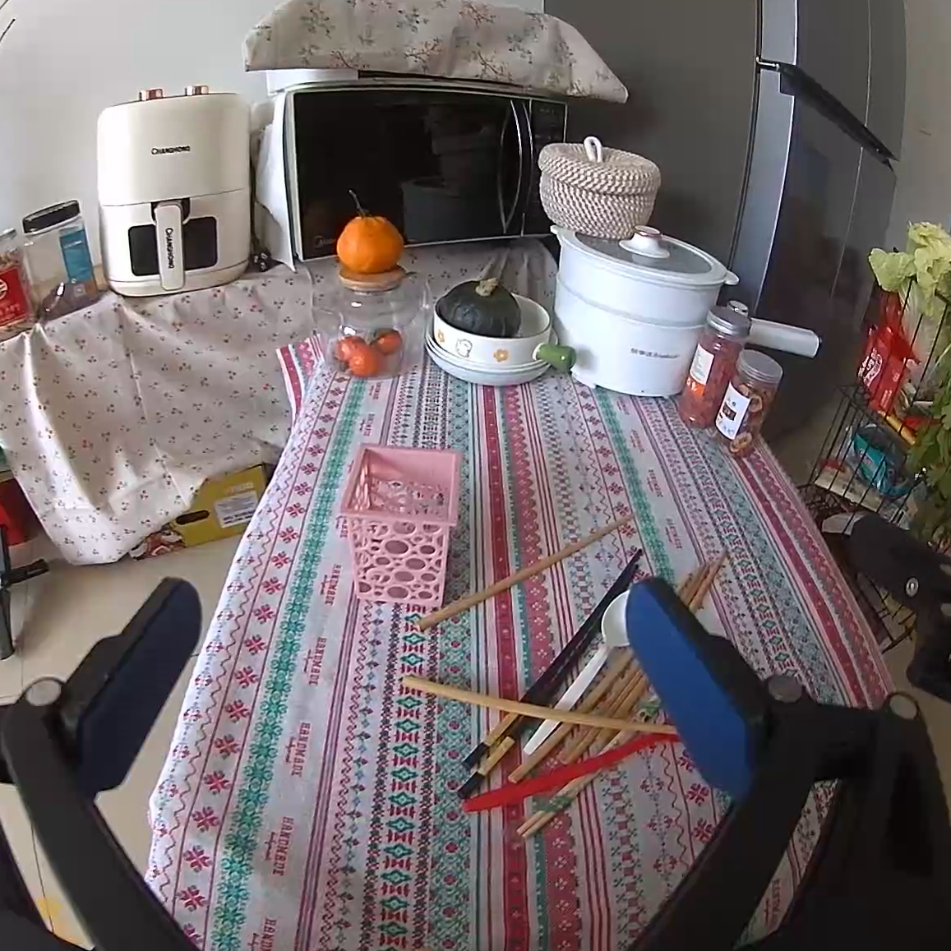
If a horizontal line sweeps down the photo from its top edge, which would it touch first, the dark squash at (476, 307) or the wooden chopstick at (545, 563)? the dark squash
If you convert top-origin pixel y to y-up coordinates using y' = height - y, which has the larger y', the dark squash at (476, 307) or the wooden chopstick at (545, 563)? the dark squash
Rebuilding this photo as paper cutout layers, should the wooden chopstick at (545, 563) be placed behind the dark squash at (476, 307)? no
